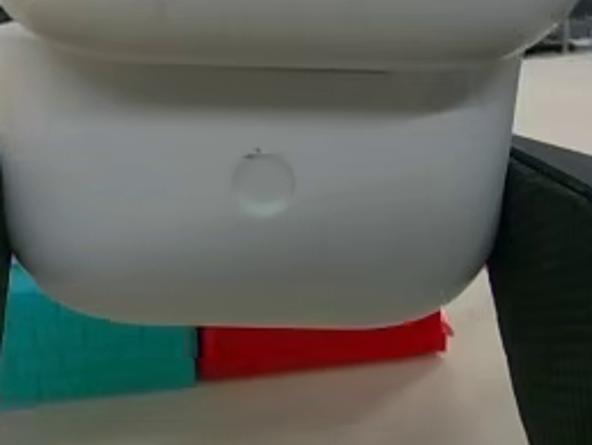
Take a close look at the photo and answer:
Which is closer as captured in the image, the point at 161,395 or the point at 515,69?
the point at 515,69

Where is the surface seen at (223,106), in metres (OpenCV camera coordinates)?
(-0.007, -0.011, 0.083)

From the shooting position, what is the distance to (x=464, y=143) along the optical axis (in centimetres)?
8.6

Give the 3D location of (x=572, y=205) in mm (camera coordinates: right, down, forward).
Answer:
(24, -2, 83)

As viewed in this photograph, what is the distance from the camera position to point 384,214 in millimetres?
87

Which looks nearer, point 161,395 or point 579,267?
point 579,267

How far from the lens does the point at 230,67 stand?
8.1 cm

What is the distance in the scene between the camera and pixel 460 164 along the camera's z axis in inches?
3.42

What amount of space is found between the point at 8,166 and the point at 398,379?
0.805ft

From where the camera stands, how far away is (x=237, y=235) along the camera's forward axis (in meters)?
0.09

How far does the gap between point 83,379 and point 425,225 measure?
0.22 m

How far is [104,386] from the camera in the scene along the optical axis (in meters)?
0.29

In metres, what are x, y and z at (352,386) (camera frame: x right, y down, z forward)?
(0.017, 0.053, 0.311)

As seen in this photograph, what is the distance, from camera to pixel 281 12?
7.4 cm

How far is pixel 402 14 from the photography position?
75 millimetres

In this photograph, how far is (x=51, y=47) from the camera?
3.12 inches

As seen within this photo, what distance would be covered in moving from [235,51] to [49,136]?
0.79 inches

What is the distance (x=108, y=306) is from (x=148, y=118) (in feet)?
0.07

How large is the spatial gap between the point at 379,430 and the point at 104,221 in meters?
0.22

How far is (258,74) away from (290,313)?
0.03 m
